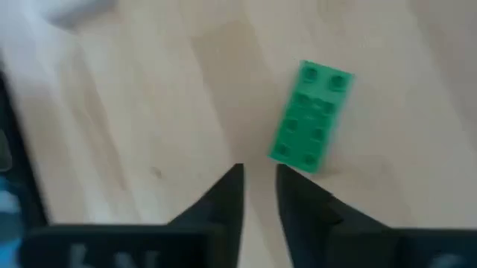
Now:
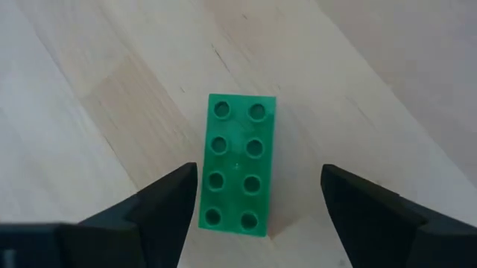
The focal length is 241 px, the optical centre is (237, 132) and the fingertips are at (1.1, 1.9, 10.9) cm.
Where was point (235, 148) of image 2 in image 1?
[314, 104]
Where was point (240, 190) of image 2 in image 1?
[308, 136]
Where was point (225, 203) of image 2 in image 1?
[294, 143]
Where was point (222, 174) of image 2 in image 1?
[298, 122]
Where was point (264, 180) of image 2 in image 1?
[328, 133]
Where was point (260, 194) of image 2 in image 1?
[322, 142]
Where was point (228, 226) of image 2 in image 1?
[292, 160]
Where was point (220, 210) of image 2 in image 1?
[289, 147]
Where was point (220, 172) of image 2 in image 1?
[297, 120]
